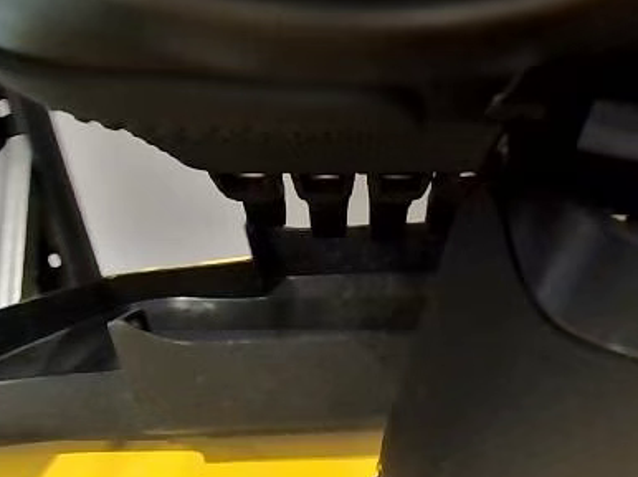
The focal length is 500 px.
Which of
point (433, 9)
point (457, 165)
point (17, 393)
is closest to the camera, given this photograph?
point (433, 9)

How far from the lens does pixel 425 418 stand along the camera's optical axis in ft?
0.243

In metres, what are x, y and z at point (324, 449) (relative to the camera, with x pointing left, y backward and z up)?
(-0.002, -0.150, -0.065)

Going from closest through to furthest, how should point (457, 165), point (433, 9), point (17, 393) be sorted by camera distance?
point (433, 9)
point (457, 165)
point (17, 393)

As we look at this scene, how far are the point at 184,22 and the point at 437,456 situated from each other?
0.065 m

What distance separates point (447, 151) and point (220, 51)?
3.4 centimetres

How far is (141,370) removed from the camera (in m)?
0.145

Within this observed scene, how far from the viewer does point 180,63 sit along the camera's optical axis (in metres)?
0.055

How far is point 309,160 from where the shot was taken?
8.0 cm

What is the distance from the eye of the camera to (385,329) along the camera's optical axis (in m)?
0.133

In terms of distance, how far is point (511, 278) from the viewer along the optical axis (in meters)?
0.059

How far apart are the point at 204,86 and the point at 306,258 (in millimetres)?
142

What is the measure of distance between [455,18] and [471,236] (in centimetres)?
2.7

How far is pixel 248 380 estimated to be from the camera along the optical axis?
13.3cm

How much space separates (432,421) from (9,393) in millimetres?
152

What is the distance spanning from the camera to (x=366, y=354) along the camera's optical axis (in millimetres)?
124

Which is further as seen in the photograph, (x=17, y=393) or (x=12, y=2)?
(x=17, y=393)

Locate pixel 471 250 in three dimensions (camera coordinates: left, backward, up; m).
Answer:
(-0.020, -0.064, -0.002)

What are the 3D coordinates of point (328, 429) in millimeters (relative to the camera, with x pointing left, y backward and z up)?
(-3, -136, -54)

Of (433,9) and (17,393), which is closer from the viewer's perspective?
(433,9)

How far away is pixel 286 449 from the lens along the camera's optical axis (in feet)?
0.489

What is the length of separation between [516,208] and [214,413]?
0.111m

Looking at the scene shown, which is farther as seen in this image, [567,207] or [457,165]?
[457,165]
